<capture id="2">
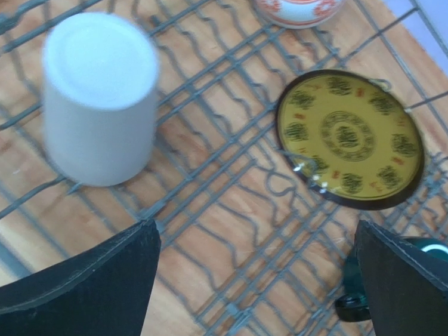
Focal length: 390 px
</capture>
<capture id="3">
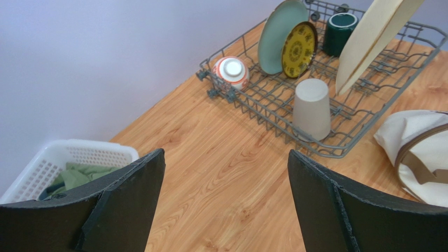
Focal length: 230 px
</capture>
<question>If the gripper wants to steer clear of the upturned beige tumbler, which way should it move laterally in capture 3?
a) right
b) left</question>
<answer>b)</answer>
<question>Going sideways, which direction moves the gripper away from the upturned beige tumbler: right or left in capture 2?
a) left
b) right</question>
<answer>b)</answer>
